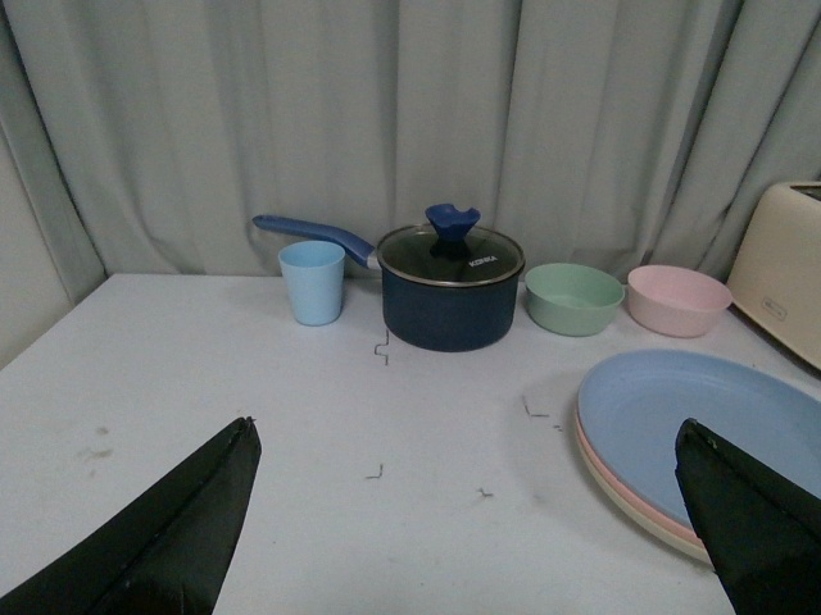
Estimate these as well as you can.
**Left or right: where is the light blue plate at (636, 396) relative to the jaws?**
Right.

**Robot self-check: advance 150 mm in gripper direction; still short of the light blue plate? Write 1 for yes and 0 for no.**
1

